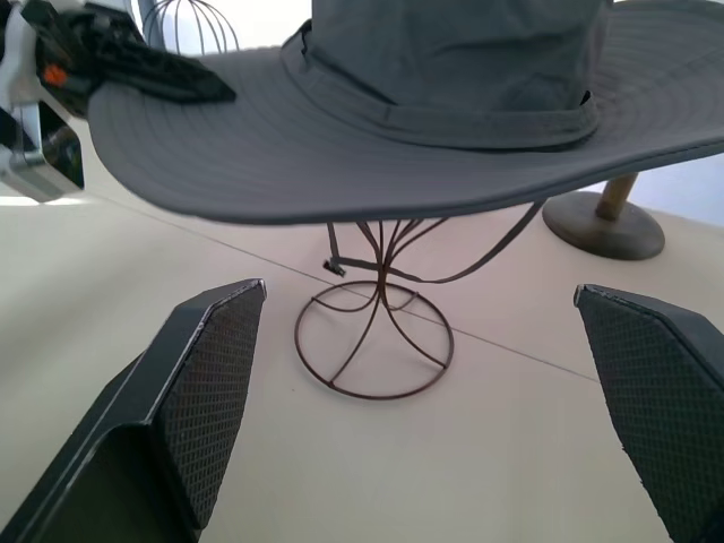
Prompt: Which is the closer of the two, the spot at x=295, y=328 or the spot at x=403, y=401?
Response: spot at x=403, y=401

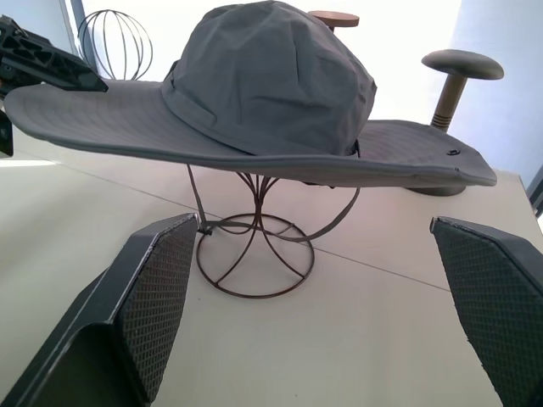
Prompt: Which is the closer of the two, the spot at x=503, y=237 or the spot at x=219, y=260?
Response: spot at x=503, y=237

